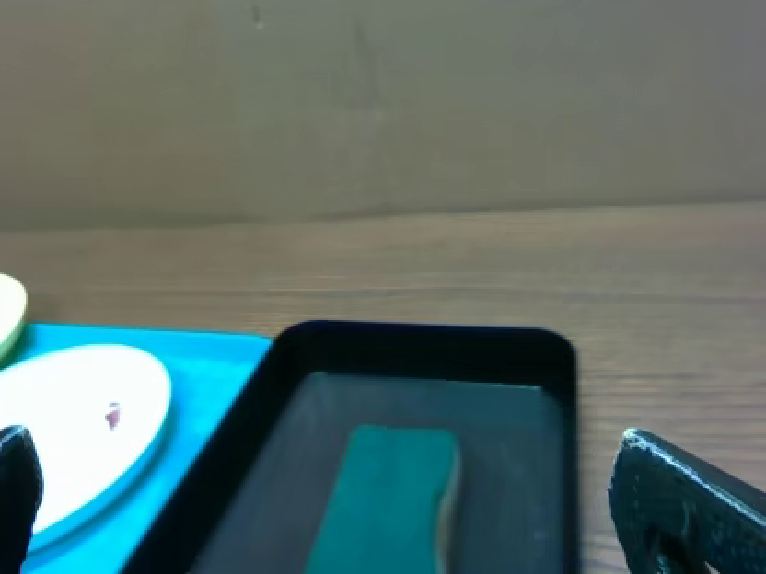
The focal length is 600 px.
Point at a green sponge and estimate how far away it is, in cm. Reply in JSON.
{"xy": [383, 536], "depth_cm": 25.9}
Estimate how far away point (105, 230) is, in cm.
78.5
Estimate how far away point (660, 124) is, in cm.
52.5
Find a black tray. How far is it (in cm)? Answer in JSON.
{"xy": [481, 381], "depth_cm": 37.6}
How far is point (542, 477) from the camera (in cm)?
30.5
